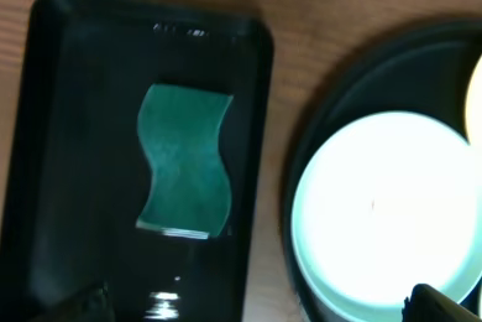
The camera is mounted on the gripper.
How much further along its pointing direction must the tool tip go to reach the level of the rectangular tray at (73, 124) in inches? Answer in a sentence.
Projected onto the approach axis, the distance from the fingertips to the rectangular tray comes to 9.8 in.
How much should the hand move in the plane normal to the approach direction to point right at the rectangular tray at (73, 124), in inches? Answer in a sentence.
The sideways and vertical offset from the gripper's axis to the rectangular tray at (73, 124) is 6.2 in left and 1.9 in down.
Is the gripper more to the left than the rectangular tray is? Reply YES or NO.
NO
